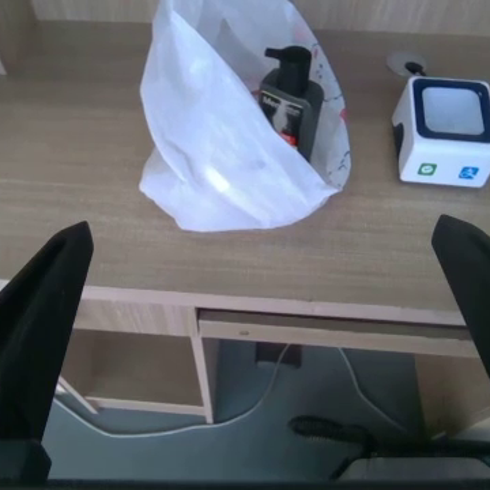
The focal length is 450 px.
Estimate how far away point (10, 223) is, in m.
0.469
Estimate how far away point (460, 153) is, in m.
0.461
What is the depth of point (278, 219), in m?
0.432
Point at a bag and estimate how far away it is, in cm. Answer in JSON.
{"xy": [229, 178], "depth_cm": 42.1}
